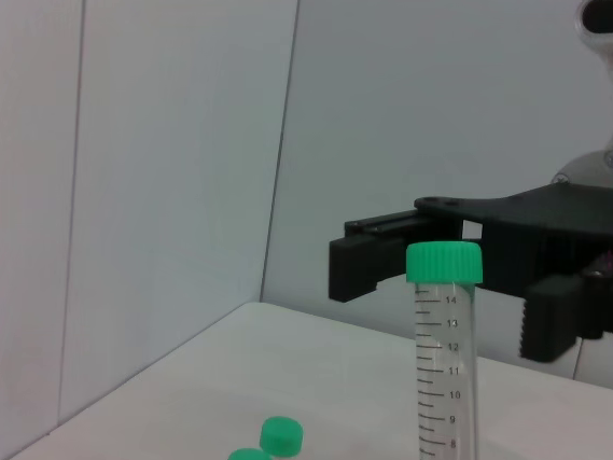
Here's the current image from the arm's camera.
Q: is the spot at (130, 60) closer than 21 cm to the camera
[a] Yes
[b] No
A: [b]
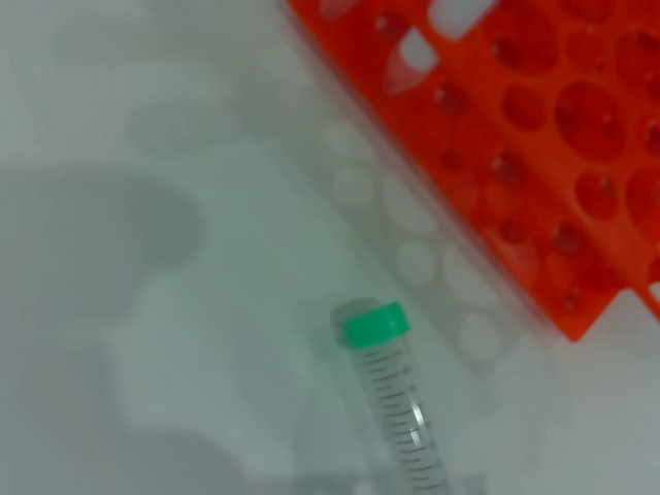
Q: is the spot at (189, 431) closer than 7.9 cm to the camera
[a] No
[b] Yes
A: [a]
